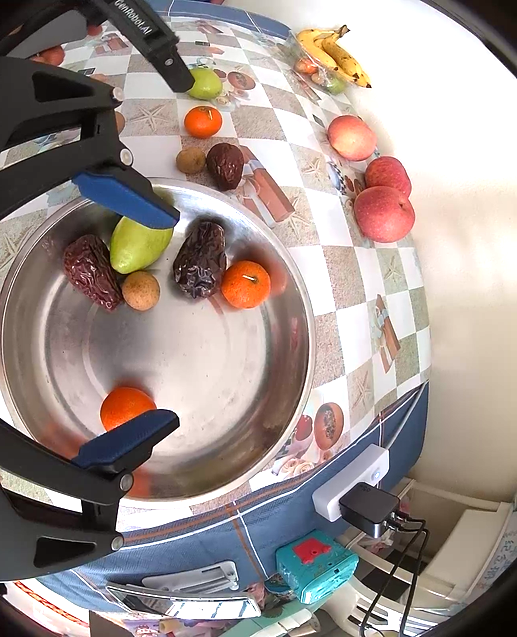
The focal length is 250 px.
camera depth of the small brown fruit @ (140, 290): 143 mm.
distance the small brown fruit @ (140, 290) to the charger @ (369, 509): 286 mm.
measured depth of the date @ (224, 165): 167 mm.
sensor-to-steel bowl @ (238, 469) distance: 154 mm.
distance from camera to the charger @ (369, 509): 164 mm.
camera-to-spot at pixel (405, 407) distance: 293 mm.
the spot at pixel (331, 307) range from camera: 220 mm.
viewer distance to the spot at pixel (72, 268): 120 mm.
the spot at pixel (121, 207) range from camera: 80 mm.
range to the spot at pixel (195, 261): 149 mm.
